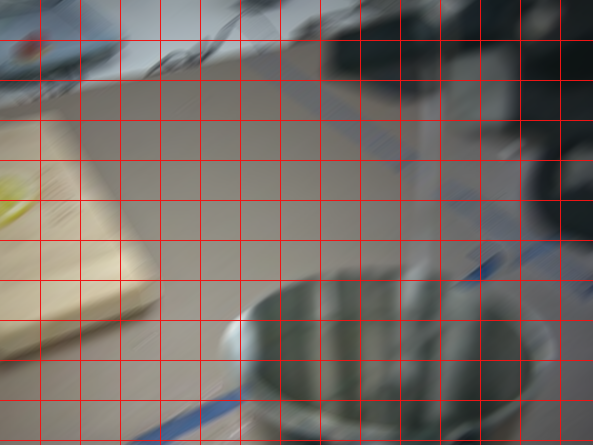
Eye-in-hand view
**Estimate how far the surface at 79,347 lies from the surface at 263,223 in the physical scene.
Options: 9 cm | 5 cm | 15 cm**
15 cm

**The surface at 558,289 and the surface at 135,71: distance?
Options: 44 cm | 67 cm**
67 cm

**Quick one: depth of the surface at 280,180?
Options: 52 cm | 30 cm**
52 cm

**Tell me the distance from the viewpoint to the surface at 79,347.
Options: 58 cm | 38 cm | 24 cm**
38 cm

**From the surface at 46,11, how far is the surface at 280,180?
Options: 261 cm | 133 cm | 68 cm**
68 cm

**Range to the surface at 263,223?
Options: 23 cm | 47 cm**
47 cm

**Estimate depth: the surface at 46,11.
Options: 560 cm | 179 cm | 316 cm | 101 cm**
101 cm

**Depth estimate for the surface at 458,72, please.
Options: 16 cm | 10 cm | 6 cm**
16 cm

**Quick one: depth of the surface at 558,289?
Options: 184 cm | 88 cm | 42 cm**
42 cm

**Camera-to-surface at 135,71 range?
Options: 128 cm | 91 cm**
91 cm

